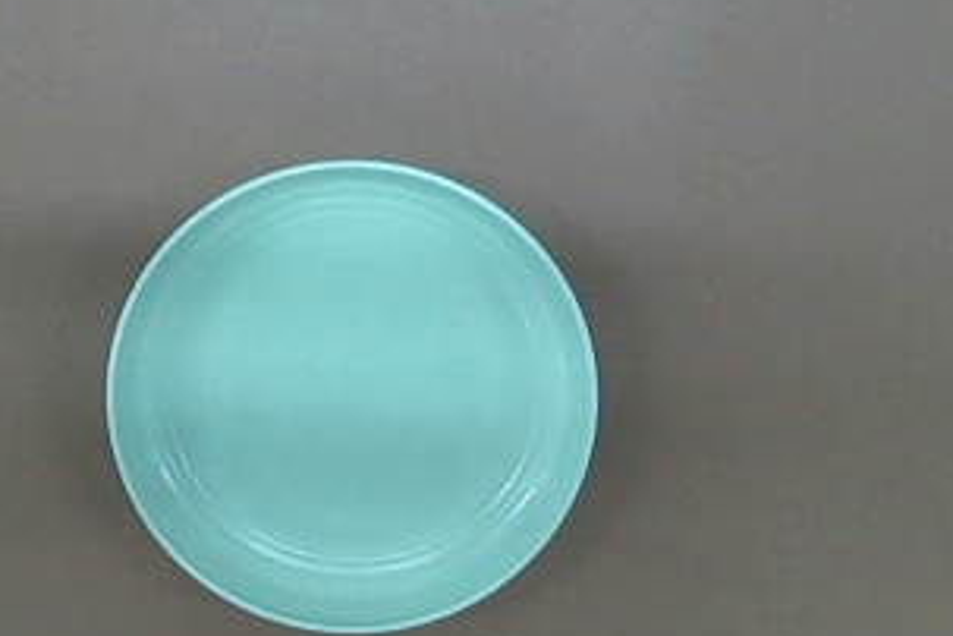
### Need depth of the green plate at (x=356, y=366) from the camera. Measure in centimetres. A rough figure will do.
I'd estimate 51cm.

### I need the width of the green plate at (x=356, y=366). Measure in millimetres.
Probably around 196mm.

